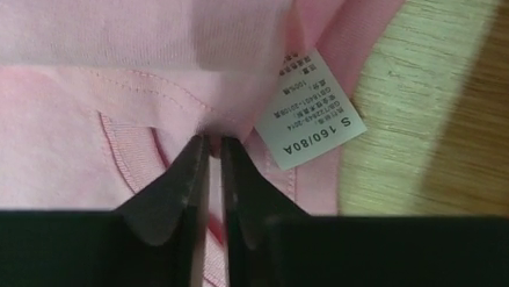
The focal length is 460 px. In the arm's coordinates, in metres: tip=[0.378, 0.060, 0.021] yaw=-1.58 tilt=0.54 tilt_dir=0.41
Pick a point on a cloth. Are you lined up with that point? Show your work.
Cloth: at (57, 23)
Going straight down, the gripper lands at: (212, 147)
Error right in the picture ≈ -0.027 m
Error up in the picture ≈ 0.048 m
Picture right, in the arm's axes = (cos(yaw), sin(yaw)) = (cos(-1.58), sin(-1.58)) = (-0.009, -1.000)
Picture up, in the arm's axes = (-sin(yaw), cos(yaw)) = (1.000, -0.009)
Move = error right * picture right + error up * picture up = -0.027 * (-0.009, -1.000) + 0.048 * (1.000, -0.009) = (0.048, 0.027) m
New position = tip + move = (0.378, 0.060) + (0.048, 0.027) = (0.426, 0.087) m
Length of the move = sqrt(0.048^2 + 0.027^2) = 0.055 m
Lined up (within 0.02 m)? 0.055 >= 0.02, so no
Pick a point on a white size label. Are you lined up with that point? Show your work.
White size label: at (308, 122)
Going straight down, the gripper lands at: (212, 147)
Error right in the picture ≈ 0.031 m
Error up in the picture ≈ 0.012 m
Picture right, in the arm's axes = (cos(yaw), sin(yaw)) = (cos(-1.58), sin(-1.58)) = (-0.009, -1.000)
Picture up, in the arm's axes = (-sin(yaw), cos(yaw)) = (1.000, -0.009)
Move = error right * picture right + error up * picture up = 0.031 * (-0.009, -1.000) + 0.012 * (1.000, -0.009) = (0.012, -0.031) m
New position = tip + move = (0.378, 0.060) + (0.012, -0.031) = (0.390, 0.029) m
Length of the move = sqrt(0.012^2 + (-0.031)^2) = 0.033 m
Lined up (within 0.02 m)? 0.033 >= 0.02, so no
